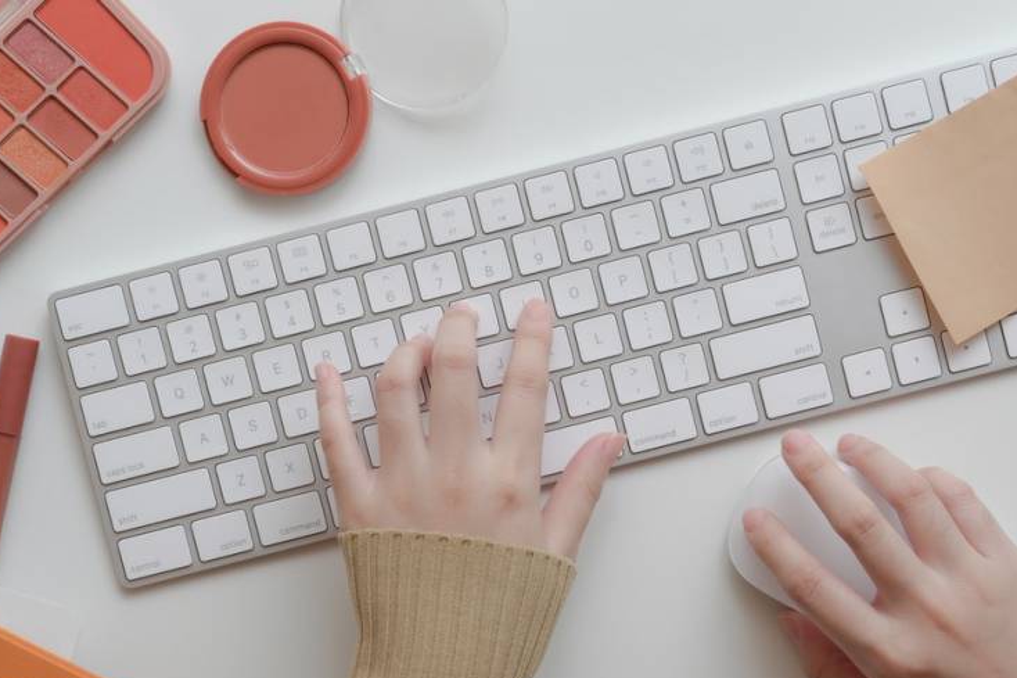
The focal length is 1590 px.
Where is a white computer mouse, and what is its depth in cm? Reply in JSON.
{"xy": [802, 530], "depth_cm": 58.2}
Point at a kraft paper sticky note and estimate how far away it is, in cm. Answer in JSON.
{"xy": [995, 208], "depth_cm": 57.8}
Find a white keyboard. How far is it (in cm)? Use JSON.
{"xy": [625, 284], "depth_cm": 58.2}
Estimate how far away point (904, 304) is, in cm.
58.4
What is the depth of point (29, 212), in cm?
58.6
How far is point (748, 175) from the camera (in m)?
0.584
